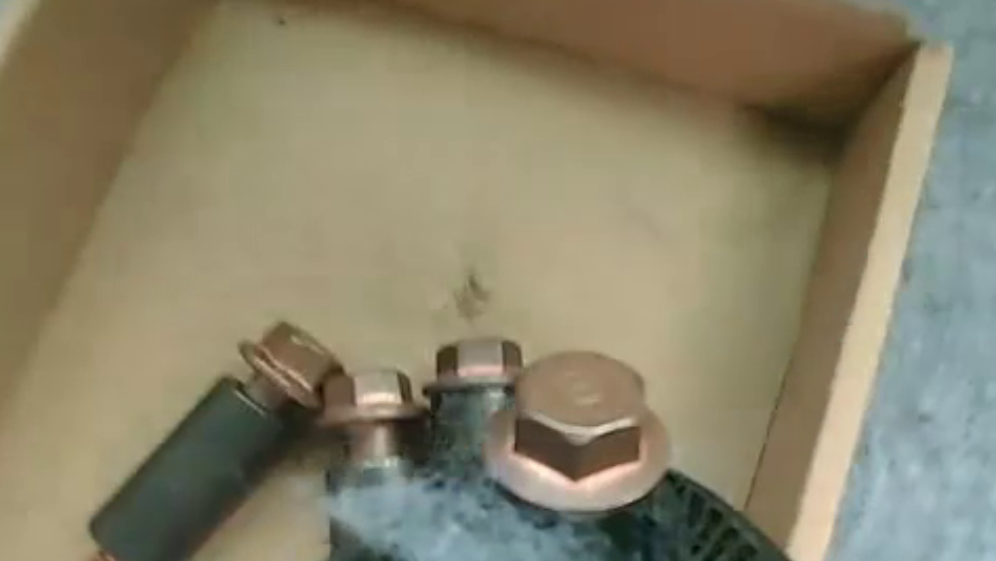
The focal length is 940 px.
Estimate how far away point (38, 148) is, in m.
0.173
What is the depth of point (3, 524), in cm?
18.3
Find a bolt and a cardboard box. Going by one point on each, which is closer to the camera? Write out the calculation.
Bolt: pixel (578, 446), depth ≈ 10.5 cm
Cardboard box: pixel (391, 110), depth ≈ 20.8 cm
Comparison: 10.5 < 20.8
Closer to the camera: bolt
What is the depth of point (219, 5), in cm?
21.1
